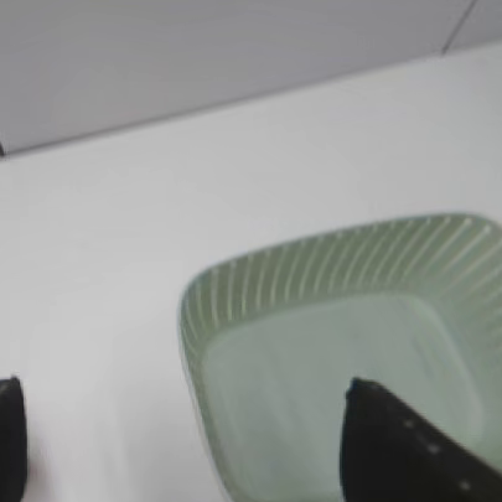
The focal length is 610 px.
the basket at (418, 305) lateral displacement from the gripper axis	18 centimetres right.
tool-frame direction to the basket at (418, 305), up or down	Down.
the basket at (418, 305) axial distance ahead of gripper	31 centimetres.
